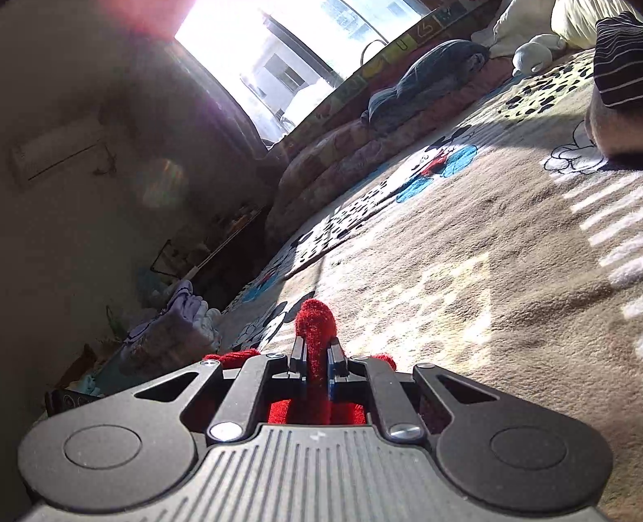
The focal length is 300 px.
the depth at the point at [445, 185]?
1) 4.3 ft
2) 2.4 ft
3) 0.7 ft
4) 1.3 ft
4)
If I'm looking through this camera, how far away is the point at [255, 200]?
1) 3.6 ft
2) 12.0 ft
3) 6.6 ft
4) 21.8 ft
3)
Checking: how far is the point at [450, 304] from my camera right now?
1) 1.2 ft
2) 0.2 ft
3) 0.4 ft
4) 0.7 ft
4)
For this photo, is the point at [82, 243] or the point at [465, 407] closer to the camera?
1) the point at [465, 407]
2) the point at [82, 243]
1)
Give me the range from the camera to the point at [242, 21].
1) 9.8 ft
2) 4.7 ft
2)
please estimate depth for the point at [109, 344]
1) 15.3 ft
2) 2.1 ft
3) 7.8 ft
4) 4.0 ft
4)
